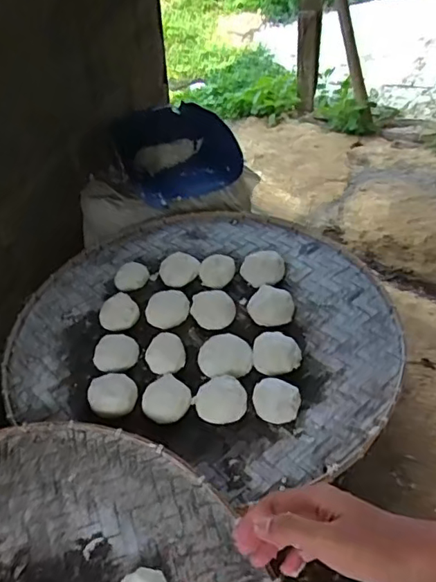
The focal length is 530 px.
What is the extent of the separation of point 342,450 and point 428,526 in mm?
411

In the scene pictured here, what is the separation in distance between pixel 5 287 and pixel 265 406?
0.65 metres

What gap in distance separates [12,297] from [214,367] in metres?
0.54

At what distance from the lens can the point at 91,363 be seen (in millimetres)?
962

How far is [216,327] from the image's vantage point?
1.01 metres

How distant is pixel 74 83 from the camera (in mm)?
1282

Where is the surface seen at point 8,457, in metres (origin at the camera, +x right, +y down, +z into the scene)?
(-0.332, 0.265, 0.823)

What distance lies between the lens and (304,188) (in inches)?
101.31

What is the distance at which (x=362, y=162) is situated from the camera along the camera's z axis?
2638 millimetres

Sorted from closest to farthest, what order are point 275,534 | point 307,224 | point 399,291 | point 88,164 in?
point 275,534 < point 88,164 < point 399,291 < point 307,224

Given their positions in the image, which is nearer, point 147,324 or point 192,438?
point 192,438

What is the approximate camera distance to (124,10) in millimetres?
1444

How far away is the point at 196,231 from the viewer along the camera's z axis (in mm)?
1233

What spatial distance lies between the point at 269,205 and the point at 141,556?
6.881 ft

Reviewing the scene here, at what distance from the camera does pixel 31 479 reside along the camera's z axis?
79.3 centimetres

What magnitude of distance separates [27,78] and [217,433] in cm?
82.8

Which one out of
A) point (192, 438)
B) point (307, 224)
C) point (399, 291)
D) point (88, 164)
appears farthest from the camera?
point (307, 224)

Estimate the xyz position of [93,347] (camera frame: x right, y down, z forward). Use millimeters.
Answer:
(-240, 109, 1005)

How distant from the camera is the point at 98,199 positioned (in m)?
1.34

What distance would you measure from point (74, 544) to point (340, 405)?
17.90 inches

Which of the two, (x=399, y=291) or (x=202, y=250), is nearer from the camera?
(x=202, y=250)

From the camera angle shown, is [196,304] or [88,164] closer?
[196,304]

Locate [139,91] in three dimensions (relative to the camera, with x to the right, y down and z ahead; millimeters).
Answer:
(-238, -603, 1586)
